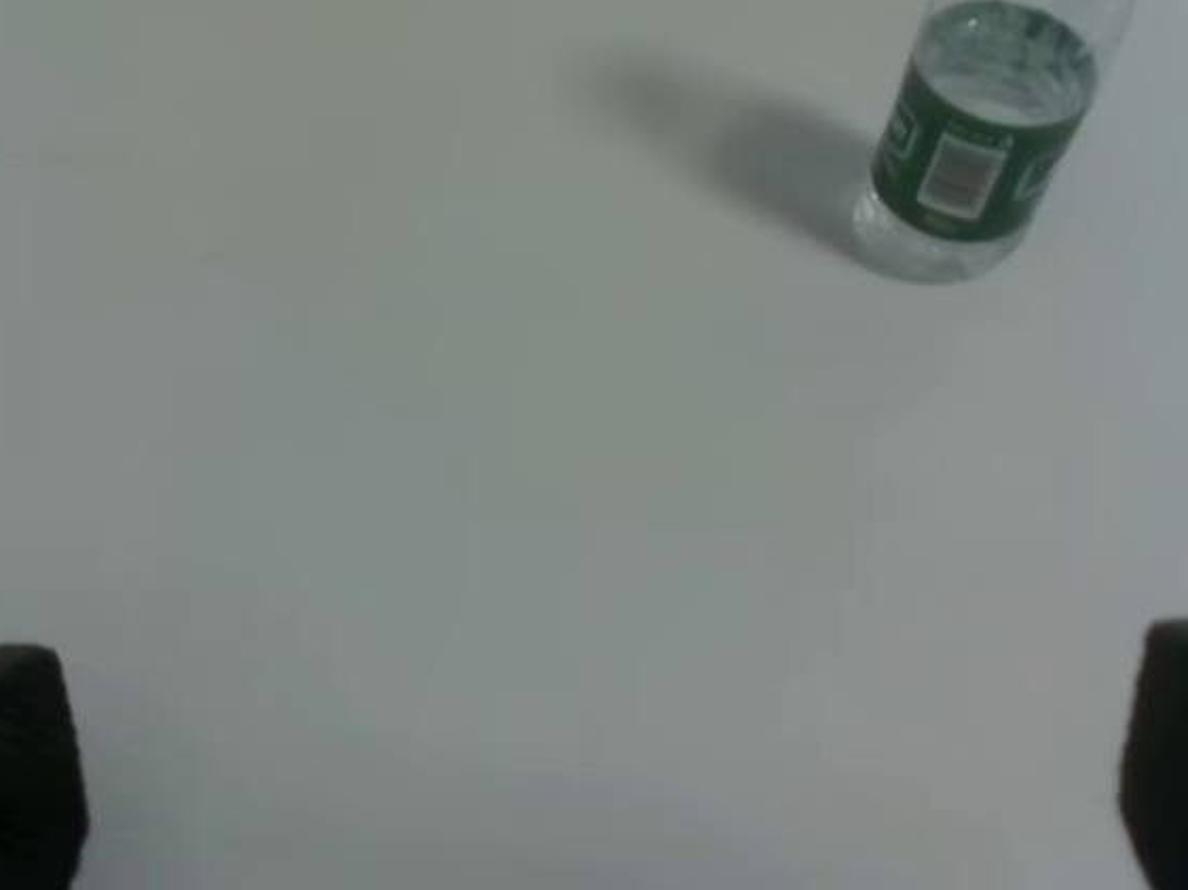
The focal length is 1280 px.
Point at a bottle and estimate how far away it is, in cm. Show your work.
Location: (977, 125)
Opposite edges: (909, 53), (1083, 118)
Size in pixels = sqrt((1083 - 909)^2 + (118 - 53)^2) = 186 px
Physical size ≈ 5.6 cm
Depth = focal length * physical size / size in pixels = 1280 * 5.6 / 186 = 38.5 cm
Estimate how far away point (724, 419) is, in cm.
41.8
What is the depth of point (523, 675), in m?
0.36
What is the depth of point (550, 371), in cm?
42.9
